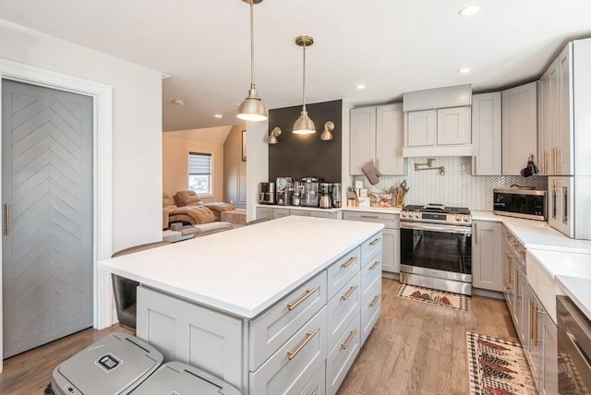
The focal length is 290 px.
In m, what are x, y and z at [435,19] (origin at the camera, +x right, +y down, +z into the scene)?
(0.98, -1.24, 2.03)

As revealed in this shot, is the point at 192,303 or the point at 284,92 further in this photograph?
the point at 284,92

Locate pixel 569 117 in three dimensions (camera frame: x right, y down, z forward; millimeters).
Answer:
(2074, -605, 2199)

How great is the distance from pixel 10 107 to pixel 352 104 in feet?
12.4

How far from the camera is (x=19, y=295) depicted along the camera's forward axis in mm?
2203

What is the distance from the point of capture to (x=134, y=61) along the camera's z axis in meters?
2.74

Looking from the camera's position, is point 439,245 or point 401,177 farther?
point 401,177

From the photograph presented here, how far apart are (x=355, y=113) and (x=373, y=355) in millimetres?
3233

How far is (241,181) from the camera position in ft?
34.0

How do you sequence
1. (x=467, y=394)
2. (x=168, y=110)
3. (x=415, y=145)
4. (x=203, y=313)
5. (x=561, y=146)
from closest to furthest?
(x=203, y=313), (x=467, y=394), (x=561, y=146), (x=415, y=145), (x=168, y=110)

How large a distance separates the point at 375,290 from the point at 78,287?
257cm

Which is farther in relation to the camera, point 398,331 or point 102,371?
point 398,331

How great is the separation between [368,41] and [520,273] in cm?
219

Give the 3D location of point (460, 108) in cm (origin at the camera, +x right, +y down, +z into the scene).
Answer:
(200, -108, 353)

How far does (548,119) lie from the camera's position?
8.73 feet

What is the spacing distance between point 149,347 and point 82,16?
220 cm

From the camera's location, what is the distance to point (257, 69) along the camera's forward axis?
2986 mm

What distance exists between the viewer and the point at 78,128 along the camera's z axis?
8.13 feet

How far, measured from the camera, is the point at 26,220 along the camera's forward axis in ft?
7.29

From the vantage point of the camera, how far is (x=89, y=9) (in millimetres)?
1922

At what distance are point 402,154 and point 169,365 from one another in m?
3.70

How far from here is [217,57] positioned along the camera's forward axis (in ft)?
8.86

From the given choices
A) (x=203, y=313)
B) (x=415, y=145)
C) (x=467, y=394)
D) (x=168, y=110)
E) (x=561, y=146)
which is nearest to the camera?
(x=203, y=313)
